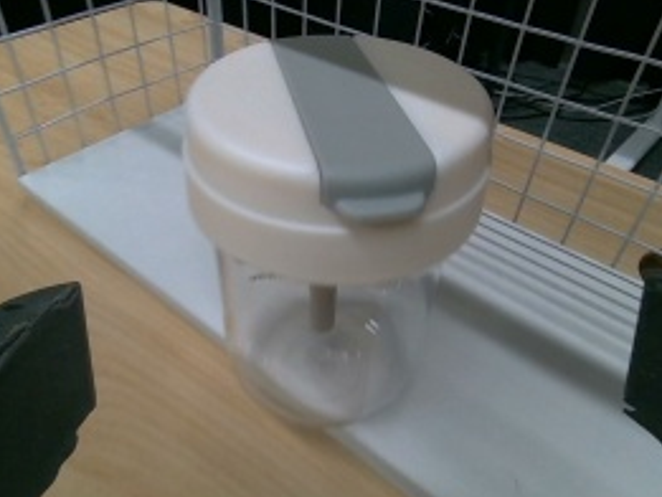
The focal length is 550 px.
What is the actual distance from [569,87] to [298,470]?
2.03 meters

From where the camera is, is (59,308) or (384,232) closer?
(59,308)

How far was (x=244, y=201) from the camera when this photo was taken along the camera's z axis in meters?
0.12

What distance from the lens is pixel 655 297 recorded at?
0.265 feet

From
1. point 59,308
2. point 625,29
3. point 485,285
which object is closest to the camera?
point 59,308

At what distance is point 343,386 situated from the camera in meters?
0.17

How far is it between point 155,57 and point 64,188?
217 mm

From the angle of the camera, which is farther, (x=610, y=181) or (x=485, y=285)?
(x=610, y=181)

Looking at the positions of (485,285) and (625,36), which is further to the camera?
(625,36)

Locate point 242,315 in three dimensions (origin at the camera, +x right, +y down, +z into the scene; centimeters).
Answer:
(-2.6, 2.0, 16.1)

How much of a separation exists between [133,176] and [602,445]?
0.26 m

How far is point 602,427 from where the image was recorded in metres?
0.20

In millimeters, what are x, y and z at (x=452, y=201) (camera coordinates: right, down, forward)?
(28, -11, 128)

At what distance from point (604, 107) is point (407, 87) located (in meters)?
1.94

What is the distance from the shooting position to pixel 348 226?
0.12 metres

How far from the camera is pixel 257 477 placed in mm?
199

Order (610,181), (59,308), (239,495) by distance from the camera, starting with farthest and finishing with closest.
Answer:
(610,181), (239,495), (59,308)

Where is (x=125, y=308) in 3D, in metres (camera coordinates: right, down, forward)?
(-0.097, 0.028, 0.257)

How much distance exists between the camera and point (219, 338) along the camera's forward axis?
0.764ft

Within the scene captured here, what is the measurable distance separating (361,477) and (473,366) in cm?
6.2

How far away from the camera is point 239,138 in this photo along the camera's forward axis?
0.12 meters

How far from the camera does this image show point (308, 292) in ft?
0.46
